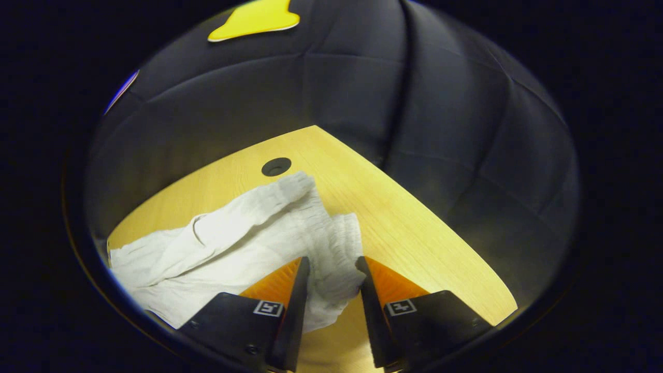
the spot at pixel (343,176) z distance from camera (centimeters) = 31
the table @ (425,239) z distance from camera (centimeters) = 20
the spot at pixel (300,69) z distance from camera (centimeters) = 25
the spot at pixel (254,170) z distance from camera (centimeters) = 33
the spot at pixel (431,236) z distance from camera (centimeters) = 20
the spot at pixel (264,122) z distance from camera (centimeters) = 34
